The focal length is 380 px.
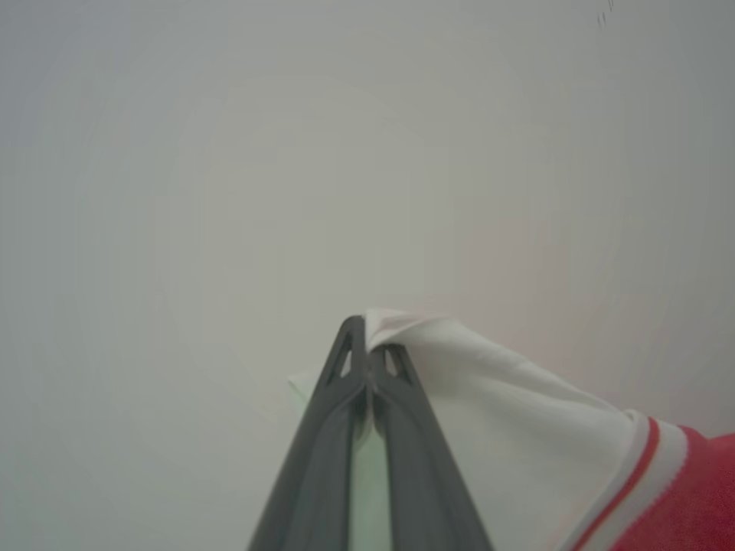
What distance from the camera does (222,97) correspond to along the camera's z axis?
33.0 cm

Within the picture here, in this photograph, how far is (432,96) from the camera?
1.136 feet

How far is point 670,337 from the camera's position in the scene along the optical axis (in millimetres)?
349

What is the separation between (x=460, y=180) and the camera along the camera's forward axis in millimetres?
344

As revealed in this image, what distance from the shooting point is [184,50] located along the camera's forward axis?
12.93 inches

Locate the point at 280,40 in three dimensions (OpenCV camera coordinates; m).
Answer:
(-0.079, -0.215, 0.335)

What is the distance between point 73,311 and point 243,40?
27.7 cm

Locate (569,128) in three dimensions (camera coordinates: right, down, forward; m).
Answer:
(0.194, -0.142, 0.354)

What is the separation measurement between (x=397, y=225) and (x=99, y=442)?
12.16 inches

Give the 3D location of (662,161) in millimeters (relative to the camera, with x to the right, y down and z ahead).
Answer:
(286, -110, 351)

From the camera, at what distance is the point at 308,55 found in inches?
13.26

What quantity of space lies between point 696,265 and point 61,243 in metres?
0.57

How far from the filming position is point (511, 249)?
34.2cm

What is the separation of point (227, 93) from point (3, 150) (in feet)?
0.65

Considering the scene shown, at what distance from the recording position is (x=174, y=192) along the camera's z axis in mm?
324

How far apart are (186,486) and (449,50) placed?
45.5 cm

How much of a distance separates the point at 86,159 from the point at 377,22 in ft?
0.94

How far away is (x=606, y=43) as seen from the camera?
1.175 feet
